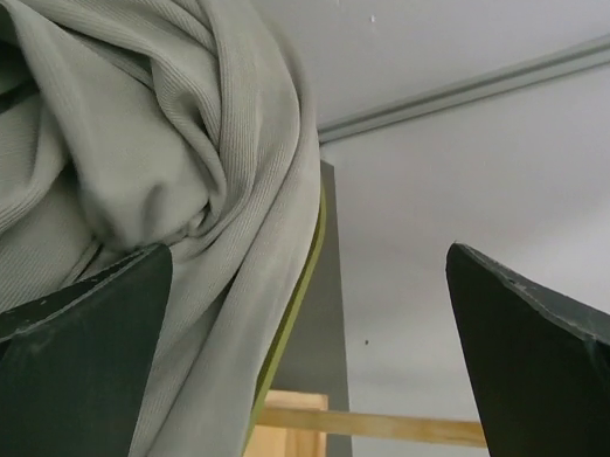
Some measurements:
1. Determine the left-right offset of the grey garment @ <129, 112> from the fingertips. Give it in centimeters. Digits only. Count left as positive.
5.0
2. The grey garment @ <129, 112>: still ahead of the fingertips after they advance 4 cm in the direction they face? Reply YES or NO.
NO.
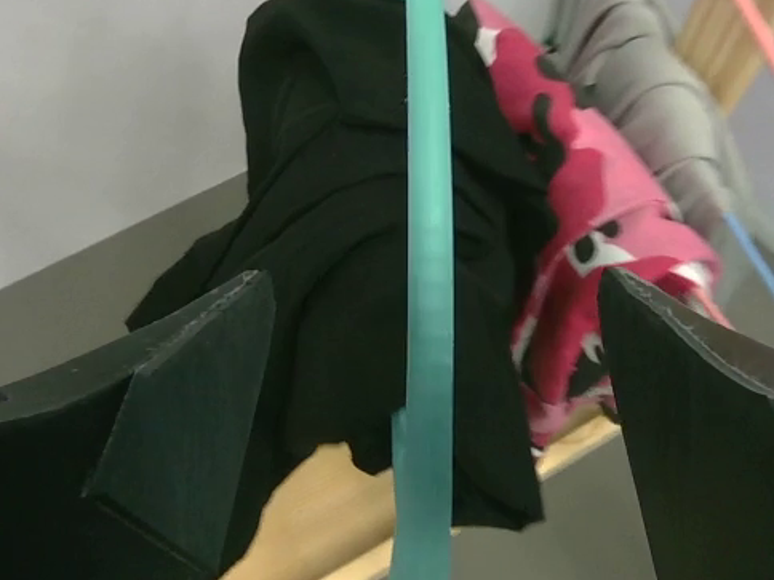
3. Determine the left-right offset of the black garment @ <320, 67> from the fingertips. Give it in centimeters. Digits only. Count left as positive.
4.5
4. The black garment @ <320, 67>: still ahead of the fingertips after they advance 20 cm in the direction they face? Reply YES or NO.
NO.
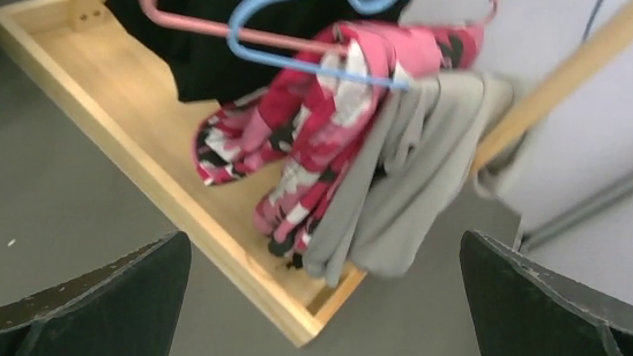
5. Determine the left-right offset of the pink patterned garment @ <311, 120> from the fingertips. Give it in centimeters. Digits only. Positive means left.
1.4
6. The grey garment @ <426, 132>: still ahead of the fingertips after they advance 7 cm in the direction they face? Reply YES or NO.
YES.
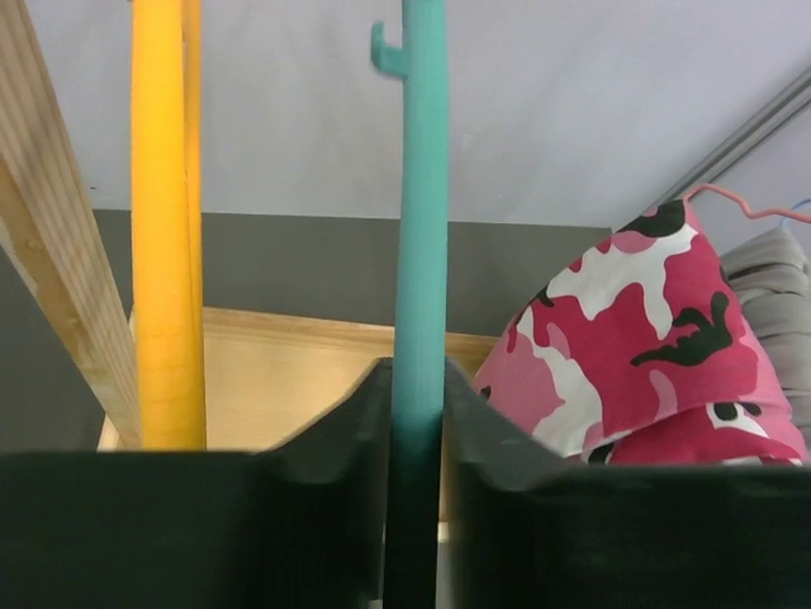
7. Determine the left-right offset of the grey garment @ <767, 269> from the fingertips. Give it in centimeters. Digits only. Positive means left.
-29.2
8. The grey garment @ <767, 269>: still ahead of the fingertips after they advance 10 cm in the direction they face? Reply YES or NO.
YES.
